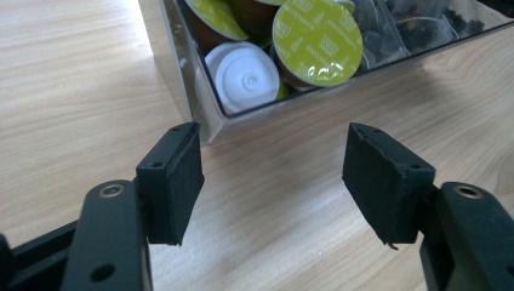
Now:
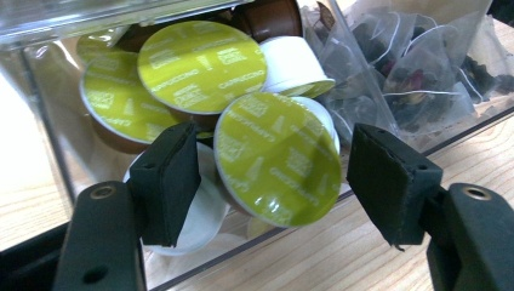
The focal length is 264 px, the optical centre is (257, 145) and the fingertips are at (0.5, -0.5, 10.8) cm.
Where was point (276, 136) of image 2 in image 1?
[316, 25]
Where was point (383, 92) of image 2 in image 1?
[393, 20]
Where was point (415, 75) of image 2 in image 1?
[411, 9]
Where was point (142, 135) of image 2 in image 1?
[221, 29]
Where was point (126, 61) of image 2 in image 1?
out of view
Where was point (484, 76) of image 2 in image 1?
[460, 21]
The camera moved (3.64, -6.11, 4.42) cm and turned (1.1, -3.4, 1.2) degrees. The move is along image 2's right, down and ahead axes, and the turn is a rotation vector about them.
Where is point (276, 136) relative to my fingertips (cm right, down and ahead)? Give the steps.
Match in image 1: (316, 25)
Lens distortion: small
Without the rotation = (316, 25) rotated by (-1.1, 3.4, -1.2) degrees = (330, 28)
Shift in y = 28 − 136 = -108 px
Pixels from centre = 28 − 145 = -117 px
Depth = (focal length × move down − pixels from centre × move ahead) ÷ shift = (264 × (-6.11) − (-117) × 4.42) ÷ (-108) = (-1613.04 − (-517.14)) ÷ (-108) = -1095.9 ÷ (-108) = 10.1 cm
Right of the camera = (x − centre x) × depth ÷ focal length = (276 − 257) × 10.1 ÷ 264 = 0.7 cm
Down from the camera = (y − centre y) × depth ÷ focal length = (136 − 145) × 10.1 ÷ 264 = -0.3 cm
Offset = (right, down, depth) − fingertips = (0.7, -0.3, 10.1) − (0.5, -0.5, 10.8) = (0.2, 0.2, -0.7) cm
Would closing now pinch that exact spot? yes
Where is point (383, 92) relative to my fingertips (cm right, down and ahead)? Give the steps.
Match in image 1: (393, 20)
Lens distortion: small
Without the rotation = (393, 20) rotated by (-1.1, 3.4, -1.2) degrees = (409, 19)
Shift in y = 19 − 92 = -73 px
Pixels from centre = 19 − 145 = -126 px
Depth = (focal length × move down − pixels from centre × move ahead) ÷ shift = (264 × (-6.11) − (-126) × 4.42) ÷ (-73) = (-1613.04 − (-556.92)) ÷ (-73) = -1056.12 ÷ (-73) = 14.5 cm
Right of the camera = (x − centre x) × depth ÷ focal length = (383 − 257) × 14.5 ÷ 264 = 6.9 cm
Down from the camera = (y − centre y) × depth ÷ focal length = (92 − 145) × 14.5 ÷ 264 = -2.9 cm
Offset = (right, down, depth) − fingertips = (6.9, -2.9, 14.5) − (0.5, -0.5, 10.8) = (6.4, -2.4, 3.7) cm
Would closing now pinch that exact spot? no
